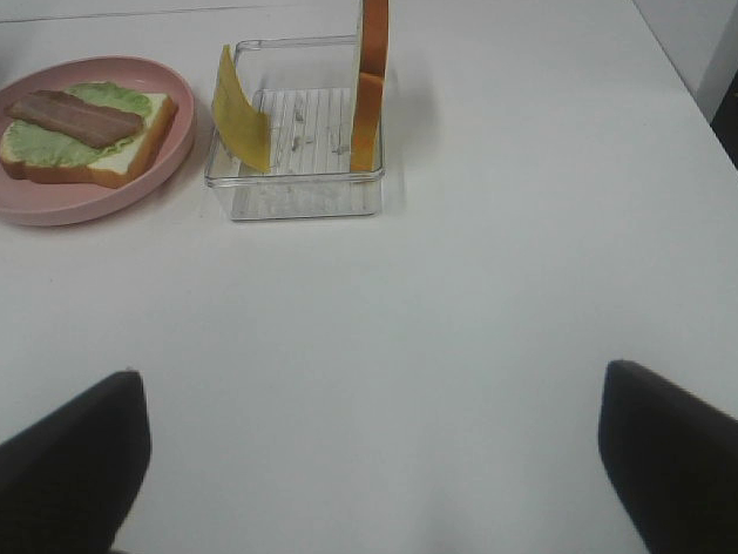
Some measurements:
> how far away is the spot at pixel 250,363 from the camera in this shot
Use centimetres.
It's 38.5cm away.
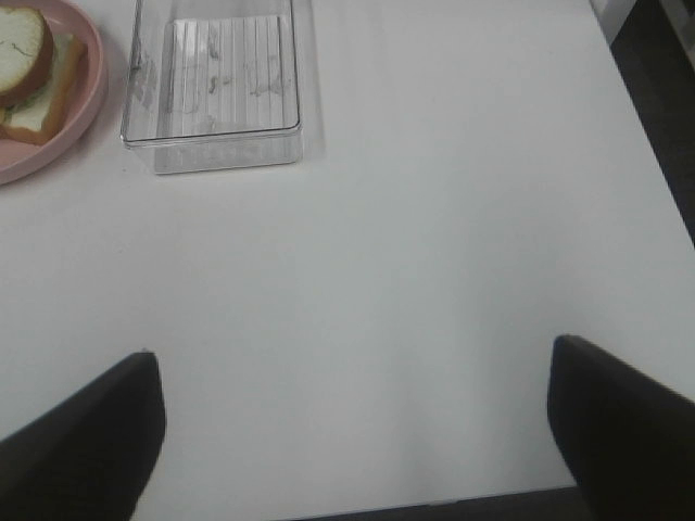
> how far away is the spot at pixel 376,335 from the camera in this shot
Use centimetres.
It's 37.7cm away.
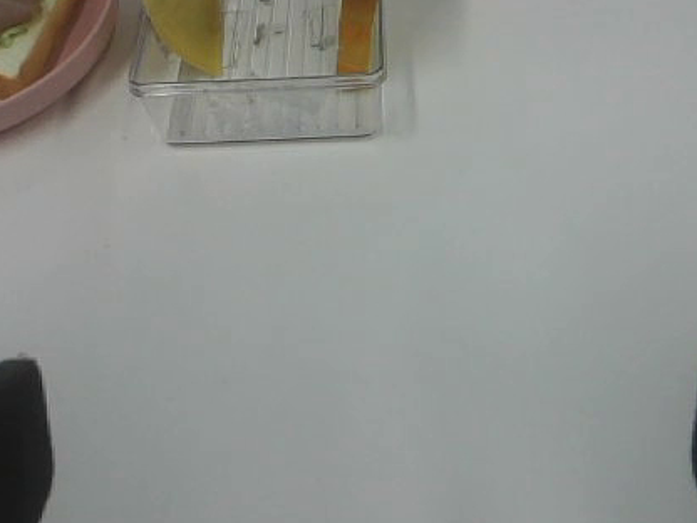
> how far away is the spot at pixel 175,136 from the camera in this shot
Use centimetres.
It's 45.8cm away.
